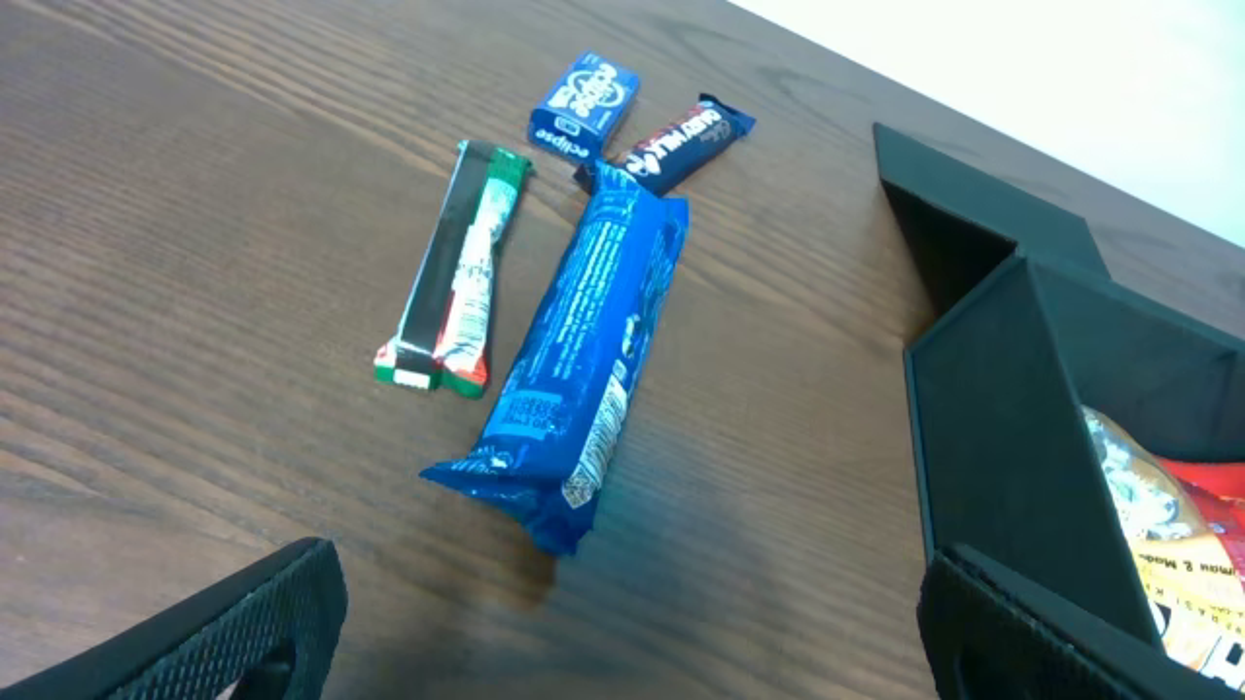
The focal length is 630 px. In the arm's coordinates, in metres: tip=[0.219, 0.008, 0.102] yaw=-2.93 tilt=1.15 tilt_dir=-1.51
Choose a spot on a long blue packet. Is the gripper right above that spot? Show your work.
Long blue packet: at (533, 465)
Where the gripper would land: below the image
Gap right in the image ~ -0.001 m
Gap up in the image ~ 0.057 m
Image right, in the arm's axes = (cos(yaw), sin(yaw)) = (cos(-2.93), sin(-2.93)) = (-0.978, -0.210)
Image up, in the arm's axes = (-sin(yaw), cos(yaw)) = (0.210, -0.978)
Move = gap right * image right + gap up * image up = -0.001 * (-0.978, -0.210) + 0.057 * (0.210, -0.978) = (0.013, -0.056) m
Target = tip + move = (0.219, 0.008) + (0.013, -0.056) = (0.232, -0.048) m
Length of the move = sqrt(0.013**2 + (-0.056)**2) = 0.057 m
Lined up (within 0.02 m)? 0.057 >= 0.02, so no
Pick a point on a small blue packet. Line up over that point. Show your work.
Small blue packet: at (580, 109)
Where the gripper would land: below the image
Gap right in the image ~ 0.005 m
Gap up in the image ~ 0.270 m
Image right, in the arm's axes = (cos(yaw), sin(yaw)) = (cos(-2.93), sin(-2.93)) = (-0.978, -0.210)
Image up, in the arm's axes = (-sin(yaw), cos(yaw)) = (0.210, -0.978)
Move = gap right * image right + gap up * image up = 0.005 * (-0.978, -0.210) + 0.270 * (0.210, -0.978) = (0.052, -0.265) m
Target = tip + move = (0.219, 0.008) + (0.052, -0.265) = (0.271, -0.257) m
Length of the move = sqrt(0.052**2 + (-0.265)**2) = 0.270 m
Lined up to begin with (within 0.02 m)? 0.270 >= 0.02, so no
